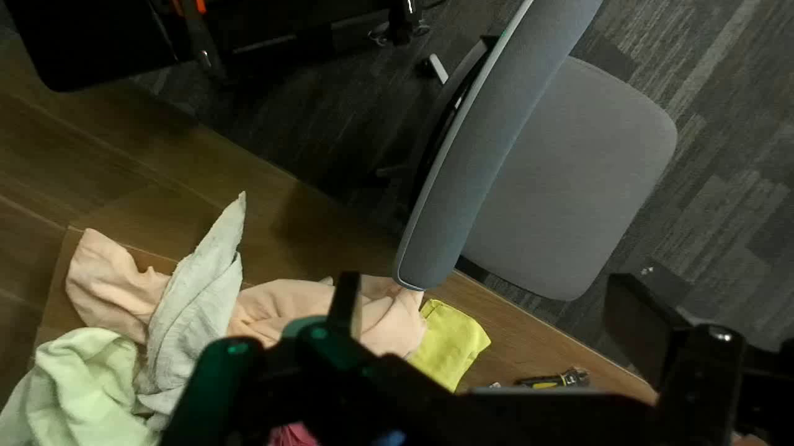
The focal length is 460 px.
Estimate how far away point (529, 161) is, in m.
1.011
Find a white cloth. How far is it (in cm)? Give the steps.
Position in the image: (188, 323)
Edge pixels: (148, 408), (245, 207)
Size in the image = sqrt((245 - 148)**2 + (408 - 207)**2) = 223 px
Actual size ~ 28.0 cm
Distance = focal length * actual size / size in the image = 460 * 28.0 / 223 = 57.8 cm
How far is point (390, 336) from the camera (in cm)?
60.5
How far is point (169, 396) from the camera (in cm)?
56.9
